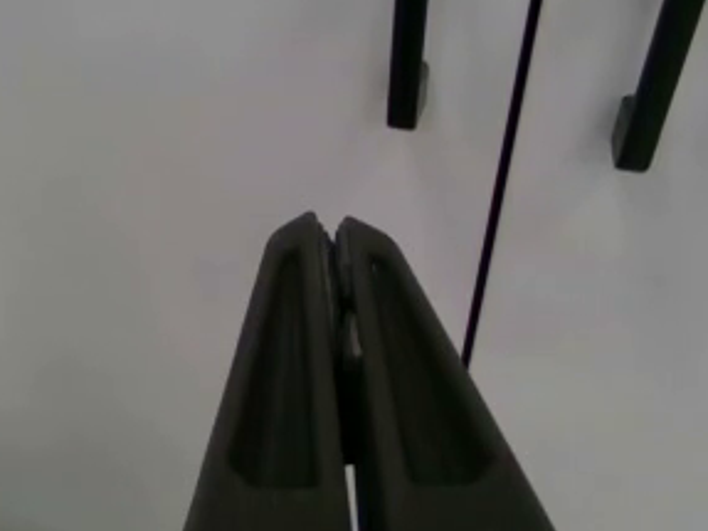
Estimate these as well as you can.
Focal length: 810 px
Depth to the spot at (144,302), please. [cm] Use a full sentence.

In camera coordinates, the spot at (144,302) has a depth of 41.2 centimetres.

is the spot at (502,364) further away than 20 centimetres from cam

Yep.

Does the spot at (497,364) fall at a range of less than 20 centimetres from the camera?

Nope.

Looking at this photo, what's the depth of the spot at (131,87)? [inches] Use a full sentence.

From the lens, the spot at (131,87) is about 12.9 inches away.

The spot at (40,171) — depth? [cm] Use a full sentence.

The depth of the spot at (40,171) is 36.6 centimetres.

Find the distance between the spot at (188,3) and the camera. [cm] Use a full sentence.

The spot at (188,3) is at a depth of 29.9 centimetres.

